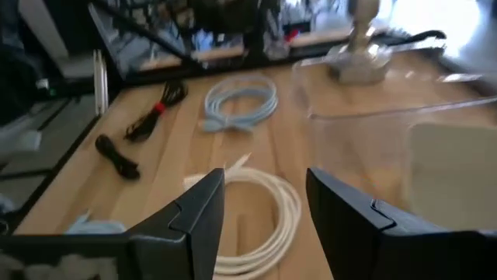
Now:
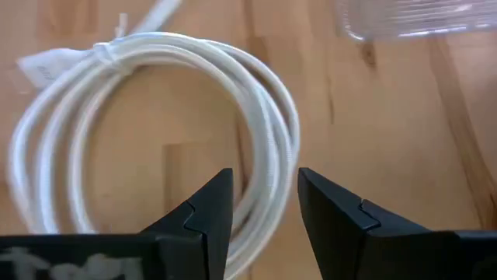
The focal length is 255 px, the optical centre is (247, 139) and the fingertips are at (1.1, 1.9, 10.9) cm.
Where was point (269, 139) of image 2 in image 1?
[285, 208]
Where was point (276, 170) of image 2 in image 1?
[289, 221]
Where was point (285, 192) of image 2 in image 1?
[291, 235]
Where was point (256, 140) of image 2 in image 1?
[280, 209]
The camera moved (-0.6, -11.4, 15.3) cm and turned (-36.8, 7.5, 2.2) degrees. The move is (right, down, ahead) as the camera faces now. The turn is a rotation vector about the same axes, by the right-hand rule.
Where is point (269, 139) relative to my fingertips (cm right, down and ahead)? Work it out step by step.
Match in image 1: (285, 208)
Lens distortion: small
Corrected for the turn = (285, 208) rotated by (36.8, -7.5, -2.2) degrees = (250, 37)
Shift in y = 37 − 139 = -102 px
Pixels from centre = 37 − 139 = -102 px
Depth = (focal length × move down − pixels from centre × move ahead) ÷ shift = (255 × (-11.4) − (-102) × 15.3) ÷ (-102) = (-2907 − (-1560.6)) ÷ (-102) = -1346.4 ÷ (-102) = 13.2 cm
Right of the camera = (x − centre x) × depth ÷ focal length = (269 − 247) × 13.2 ÷ 255 = 1.1 cm
Down from the camera = (y − centre y) × depth ÷ focal length = (139 − 139) × 13.2 ÷ 255 = 0.0 cm
From the fingertips = (right, down, depth) − fingertips = (1.1, 0.0, 13.2) − (1.1, 1.9, 10.9) = (0.0, -1.9, 2.3) cm
Is that point where the fingertips would close? no
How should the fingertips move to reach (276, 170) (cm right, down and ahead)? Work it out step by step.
Match in image 1: (289, 221)
Lens distortion: small
Corrected for the turn = (289, 221) rotated by (36.8, -7.5, -2.2) degrees = (254, 50)
Shift in y = 50 − 170 = -120 px
Pixels from centre = 50 − 139 = -89 px
Depth = (focal length × move down − pixels from centre × move ahead) ÷ shift = (255 × (-11.4) − (-89) × 15.3) ÷ (-120) = (-2907 − (-1361.7)) ÷ (-120) = -1545.3 ÷ (-120) = 12.9 cm
Right of the camera = (x − centre x) × depth ÷ focal length = (276 − 247) × 12.9 ÷ 255 = 1.5 cm
Down from the camera = (y − centre y) × depth ÷ focal length = (170 − 139) × 12.9 ÷ 255 = 1.6 cm
From the fingertips = (right, down, depth) − fingertips = (1.5, 1.6, 12.9) − (1.1, 1.9, 10.9) = (0.4, -0.3, 2.0) cm
Is that point where the fingertips would close? no
